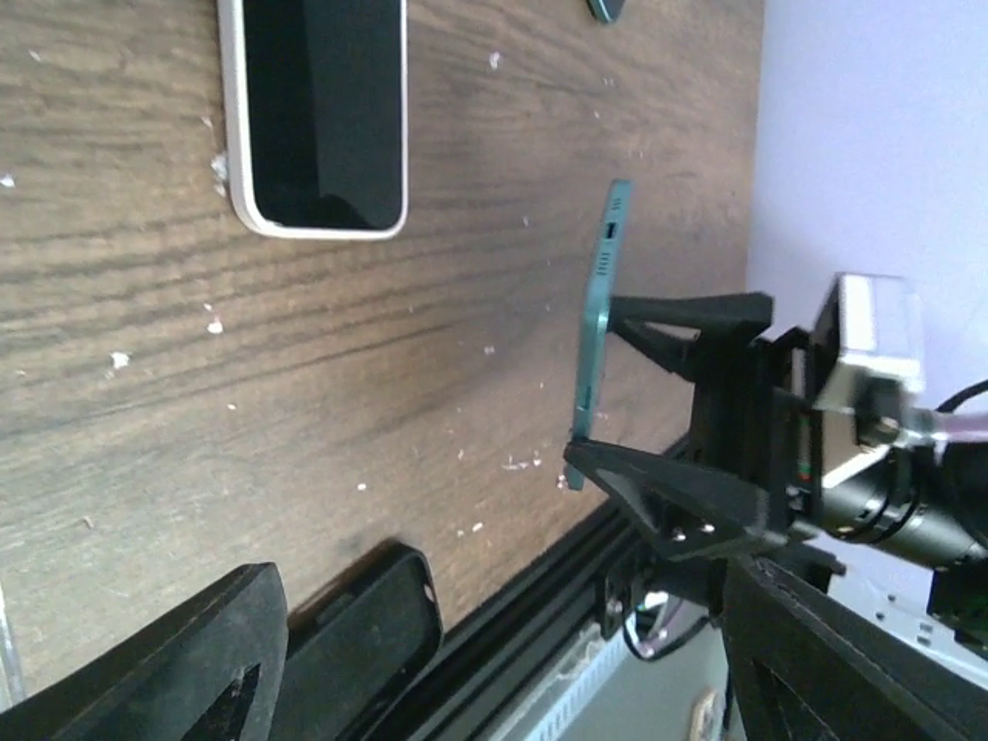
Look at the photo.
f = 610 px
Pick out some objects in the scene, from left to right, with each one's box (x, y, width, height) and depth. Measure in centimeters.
1. white framed smartphone: [218, 0, 190, 239]; 22.0 cm
2. black smartphone: [270, 542, 173, 199]; 29.3 cm

